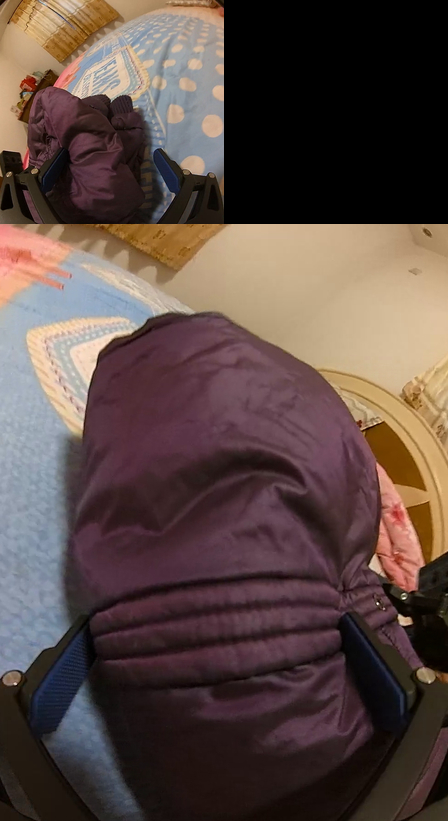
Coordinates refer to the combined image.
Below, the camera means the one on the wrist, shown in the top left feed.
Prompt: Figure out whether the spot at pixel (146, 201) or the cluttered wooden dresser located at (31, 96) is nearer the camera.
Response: the spot at pixel (146, 201)

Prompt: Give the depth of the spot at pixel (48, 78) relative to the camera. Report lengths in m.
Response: 1.884 m

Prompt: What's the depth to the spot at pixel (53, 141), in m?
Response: 0.112 m

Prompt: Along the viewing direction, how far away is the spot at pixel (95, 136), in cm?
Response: 9.9 cm

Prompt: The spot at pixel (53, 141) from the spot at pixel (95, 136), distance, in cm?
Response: 5.8 cm

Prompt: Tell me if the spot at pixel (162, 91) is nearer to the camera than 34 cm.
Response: yes

